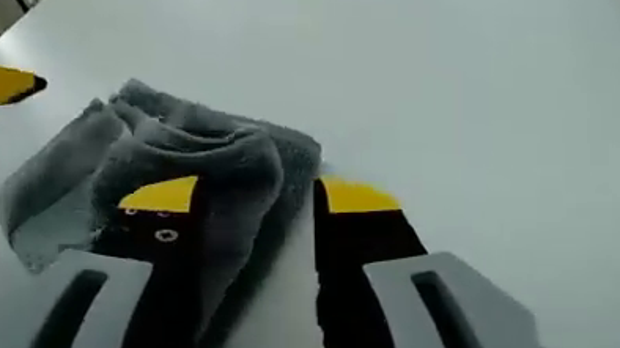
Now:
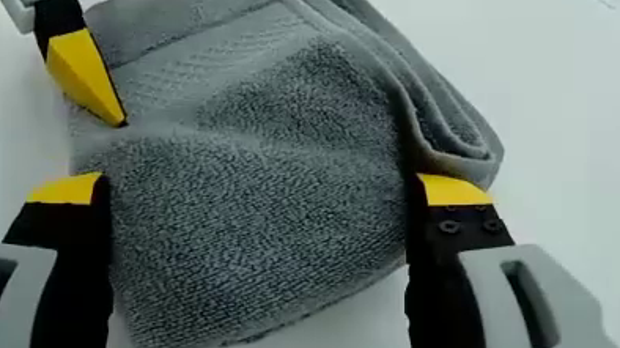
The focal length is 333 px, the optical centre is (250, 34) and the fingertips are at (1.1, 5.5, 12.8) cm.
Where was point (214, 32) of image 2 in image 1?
[94, 176]
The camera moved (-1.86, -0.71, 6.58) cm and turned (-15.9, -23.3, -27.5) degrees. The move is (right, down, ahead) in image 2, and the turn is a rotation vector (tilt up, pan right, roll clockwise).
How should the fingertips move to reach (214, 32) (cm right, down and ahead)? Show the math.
Match in image 1: (94, 176)
Lens distortion: too large to triangulate
Depth by eye ≈ 18.2 cm
Right of the camera = (x - centre x) * depth / focal length = (214 - 250) * 18.2 / 333 = -2.0 cm
Down from the camera = (y - centre y) * depth / focal length = (32 - 34) * 18.2 / 333 = -0.1 cm
From the fingertips = (right, down, depth) - fingertips = (-2.0, -0.1, 18.2) - (1.1, 5.5, 12.8) = (-3.1, -5.6, 5.4) cm
Would closing now pinch that exact spot? no
